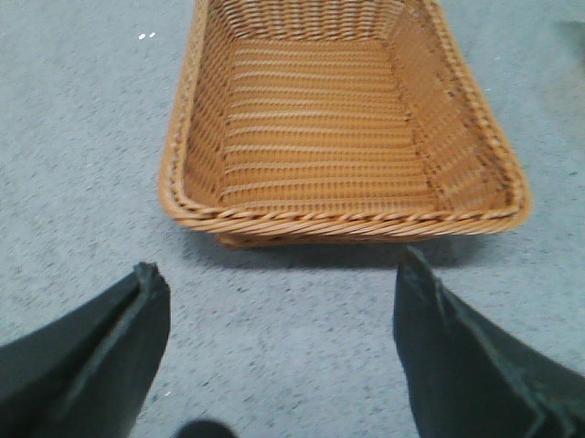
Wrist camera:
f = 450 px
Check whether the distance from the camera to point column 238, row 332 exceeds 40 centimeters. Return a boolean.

false

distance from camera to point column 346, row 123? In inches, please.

about 16.3 inches

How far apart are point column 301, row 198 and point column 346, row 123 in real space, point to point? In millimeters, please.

about 104 millimeters

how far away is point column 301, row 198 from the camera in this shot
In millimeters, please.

about 351 millimeters

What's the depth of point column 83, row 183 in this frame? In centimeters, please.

about 36.4 centimeters

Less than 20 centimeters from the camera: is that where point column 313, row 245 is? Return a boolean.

false

